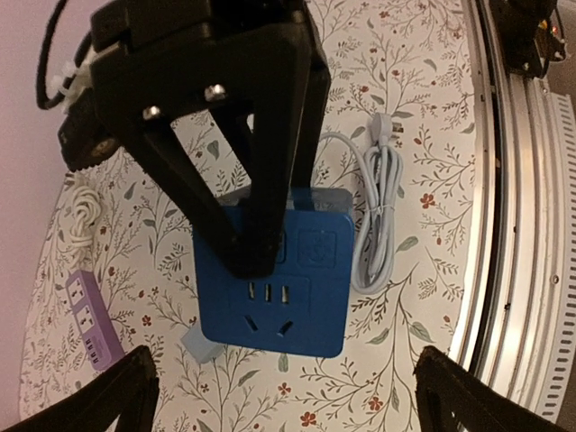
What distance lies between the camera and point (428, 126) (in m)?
0.359

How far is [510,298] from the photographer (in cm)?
27.8

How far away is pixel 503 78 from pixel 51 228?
0.837 m

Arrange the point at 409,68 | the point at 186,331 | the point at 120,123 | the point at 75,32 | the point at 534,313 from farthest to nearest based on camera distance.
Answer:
the point at 75,32 > the point at 409,68 > the point at 186,331 > the point at 534,313 > the point at 120,123

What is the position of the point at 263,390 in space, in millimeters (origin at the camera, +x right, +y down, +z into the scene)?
(-28, 204, 319)

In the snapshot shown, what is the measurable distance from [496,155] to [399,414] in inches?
13.26

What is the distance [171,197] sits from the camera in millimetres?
95

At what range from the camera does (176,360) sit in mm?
355

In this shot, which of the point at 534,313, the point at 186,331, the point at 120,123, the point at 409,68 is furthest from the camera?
the point at 409,68

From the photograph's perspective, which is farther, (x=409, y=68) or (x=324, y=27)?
(x=324, y=27)

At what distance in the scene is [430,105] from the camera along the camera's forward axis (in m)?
0.366

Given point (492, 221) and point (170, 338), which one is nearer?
point (492, 221)

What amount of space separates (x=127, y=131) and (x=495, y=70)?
1.643 ft

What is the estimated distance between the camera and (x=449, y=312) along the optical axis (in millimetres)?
294

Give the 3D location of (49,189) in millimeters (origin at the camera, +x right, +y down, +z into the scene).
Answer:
(-476, -50, 484)

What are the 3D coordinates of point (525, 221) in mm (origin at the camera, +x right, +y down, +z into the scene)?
(284, 8, 293)

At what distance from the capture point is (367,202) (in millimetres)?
324

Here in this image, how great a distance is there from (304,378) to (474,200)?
0.934 feet

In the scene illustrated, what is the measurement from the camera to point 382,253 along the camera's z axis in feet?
1.019

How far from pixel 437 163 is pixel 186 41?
34.8 cm

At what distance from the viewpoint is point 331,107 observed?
0.402 metres

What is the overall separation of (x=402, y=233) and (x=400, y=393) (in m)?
0.181

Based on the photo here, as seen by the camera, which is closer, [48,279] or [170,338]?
[170,338]
